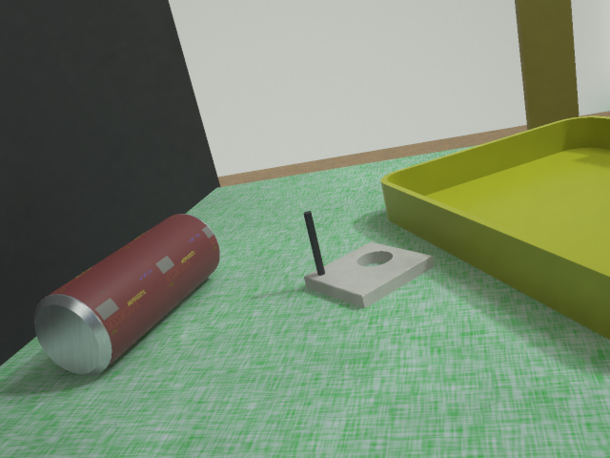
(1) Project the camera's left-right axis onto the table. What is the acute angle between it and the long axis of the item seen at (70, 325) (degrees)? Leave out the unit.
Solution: 68
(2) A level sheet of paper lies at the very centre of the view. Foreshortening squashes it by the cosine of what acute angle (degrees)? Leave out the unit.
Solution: 72
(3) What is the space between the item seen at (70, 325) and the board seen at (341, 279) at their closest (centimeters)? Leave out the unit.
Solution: 7
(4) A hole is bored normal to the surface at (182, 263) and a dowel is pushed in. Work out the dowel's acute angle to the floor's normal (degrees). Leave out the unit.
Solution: 77
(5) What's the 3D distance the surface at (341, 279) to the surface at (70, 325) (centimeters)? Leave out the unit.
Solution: 16
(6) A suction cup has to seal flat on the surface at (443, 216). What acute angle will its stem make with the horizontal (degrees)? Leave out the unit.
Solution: 0
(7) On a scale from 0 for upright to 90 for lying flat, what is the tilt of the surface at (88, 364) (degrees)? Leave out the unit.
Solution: 0
